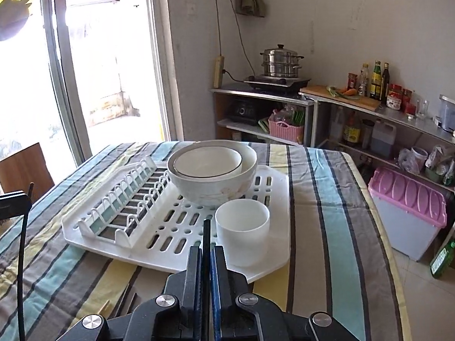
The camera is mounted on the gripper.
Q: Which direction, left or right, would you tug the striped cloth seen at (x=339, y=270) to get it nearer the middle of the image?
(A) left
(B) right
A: A
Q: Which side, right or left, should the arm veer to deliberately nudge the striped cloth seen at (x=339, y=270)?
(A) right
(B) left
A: A
